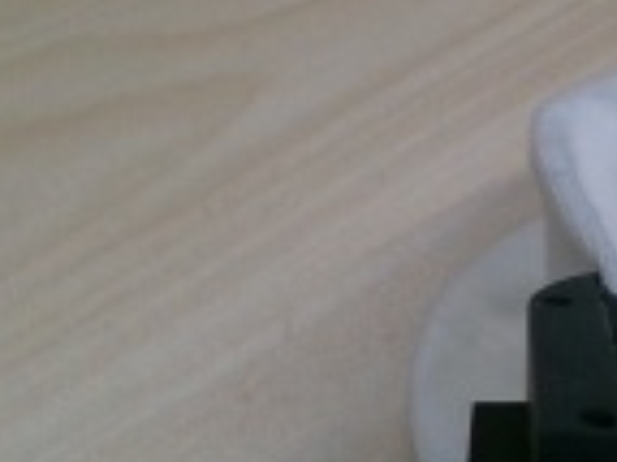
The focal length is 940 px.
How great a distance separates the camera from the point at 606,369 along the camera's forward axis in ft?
0.269

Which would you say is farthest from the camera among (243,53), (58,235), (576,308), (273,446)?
(243,53)

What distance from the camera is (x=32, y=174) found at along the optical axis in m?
0.182

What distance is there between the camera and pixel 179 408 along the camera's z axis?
0.155m

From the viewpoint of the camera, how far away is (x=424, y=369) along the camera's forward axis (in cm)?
15.1

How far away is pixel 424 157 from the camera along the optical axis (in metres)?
0.180

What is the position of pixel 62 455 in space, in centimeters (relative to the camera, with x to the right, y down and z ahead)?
(-3.6, 3.5, 15.2)

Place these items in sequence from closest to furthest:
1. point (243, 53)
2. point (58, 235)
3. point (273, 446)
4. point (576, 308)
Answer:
point (576, 308) → point (273, 446) → point (58, 235) → point (243, 53)

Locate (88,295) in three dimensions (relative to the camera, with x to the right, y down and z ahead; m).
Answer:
(-0.035, 0.011, 0.168)

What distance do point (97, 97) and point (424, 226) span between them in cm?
6.7

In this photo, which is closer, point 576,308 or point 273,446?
point 576,308

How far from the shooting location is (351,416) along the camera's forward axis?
152mm

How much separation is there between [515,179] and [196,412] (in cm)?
7.2

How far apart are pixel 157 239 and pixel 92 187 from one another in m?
0.016

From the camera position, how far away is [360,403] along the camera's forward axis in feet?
0.502

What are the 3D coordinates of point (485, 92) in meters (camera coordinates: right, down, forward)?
(0.036, -0.028, 0.188)

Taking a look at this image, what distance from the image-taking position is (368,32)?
0.650 feet

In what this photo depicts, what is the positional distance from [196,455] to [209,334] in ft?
0.069

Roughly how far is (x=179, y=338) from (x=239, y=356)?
0.010m

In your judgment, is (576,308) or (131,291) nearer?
(576,308)

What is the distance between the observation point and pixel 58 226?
176mm

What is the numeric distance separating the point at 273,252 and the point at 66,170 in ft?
0.134
